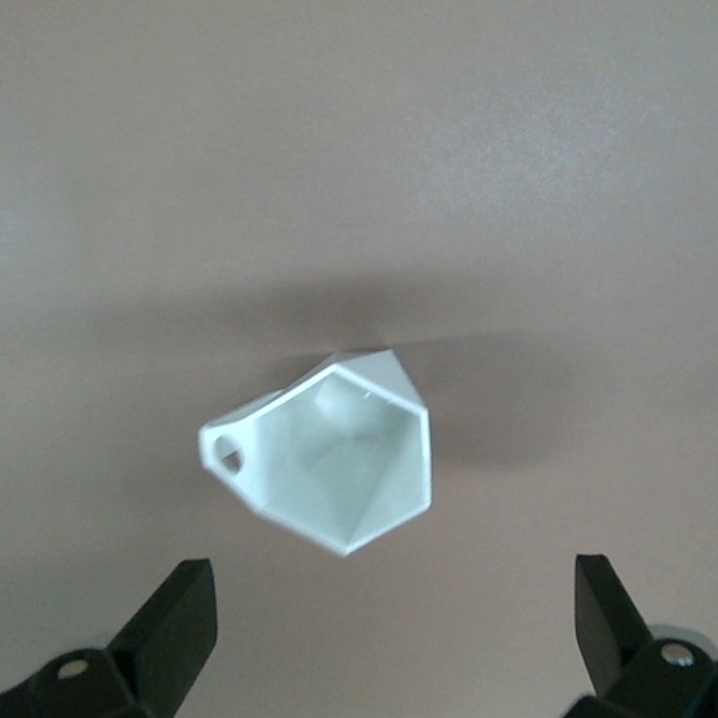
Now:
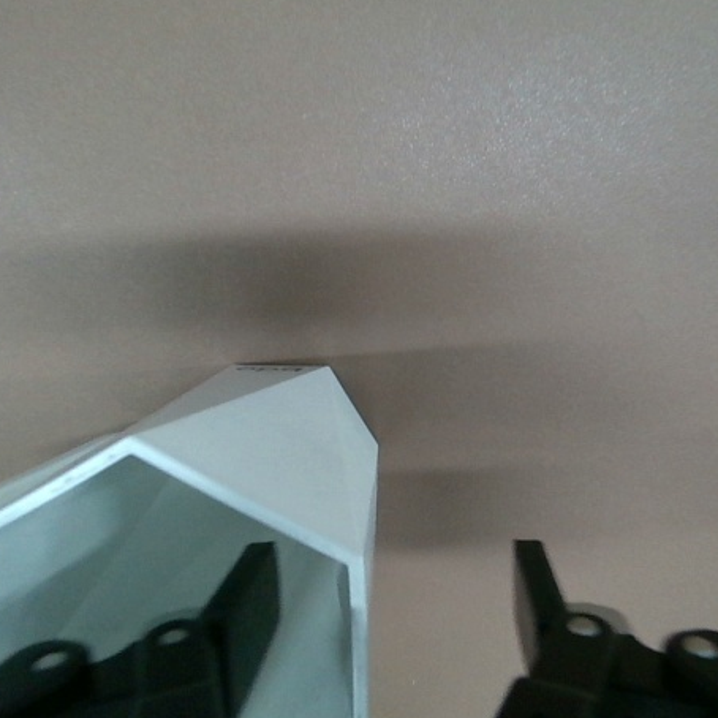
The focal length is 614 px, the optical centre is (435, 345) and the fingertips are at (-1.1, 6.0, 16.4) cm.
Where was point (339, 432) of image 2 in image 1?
[406, 377]
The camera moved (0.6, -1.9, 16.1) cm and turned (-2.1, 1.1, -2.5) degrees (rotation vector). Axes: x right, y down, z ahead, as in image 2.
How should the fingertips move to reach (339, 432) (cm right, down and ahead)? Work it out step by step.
Same point in image 1: (406, 377)
Lens distortion: small
Without the rotation = (406, 377) rotated by (2.1, -1.1, 2.5) degrees = (393, 353)
Disparity in y = 353 - 432 = -79 px
Pixels from centre = 353 - 345 = 8 px
Depth = (focal length · move down - pixels from centre · move ahead) / disparity = (614 · (-1.9) - 8 · 16.1) / (-79) = (-1166.6 - 128.8) / (-79) = -1295.4 / (-79) = 16.4 cm
Right of the camera = (x - centre x) · depth / focal length = (339 - 435) · 16.4 / 614 = -2.6 cm
Down from the camera = (y - centre y) · depth / focal length = (432 - 345) · 16.4 / 614 = 2.3 cm
From the fingertips = (right, down, depth) - fingertips = (-2.6, 2.3, 16.4) - (-1.1, 6.0, 16.4) = (-1.5, -3.7, 0.0) cm
Is that point where the fingertips would close? no
